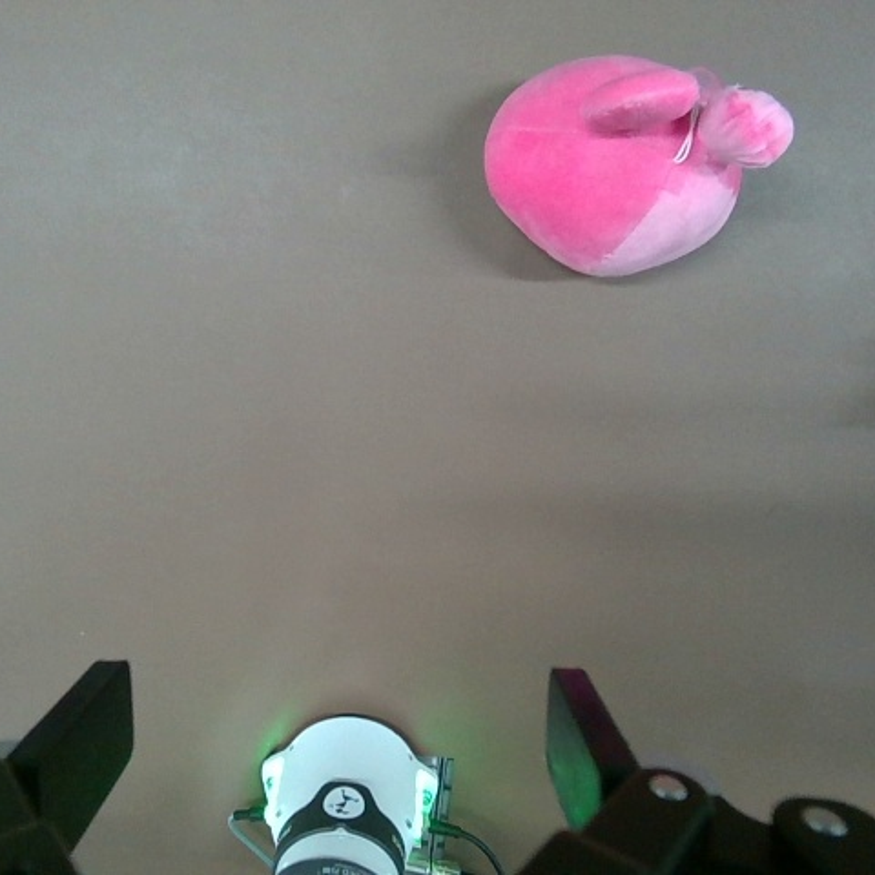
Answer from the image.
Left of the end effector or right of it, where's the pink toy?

right

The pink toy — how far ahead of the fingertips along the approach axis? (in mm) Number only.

298

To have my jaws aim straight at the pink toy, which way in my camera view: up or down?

up

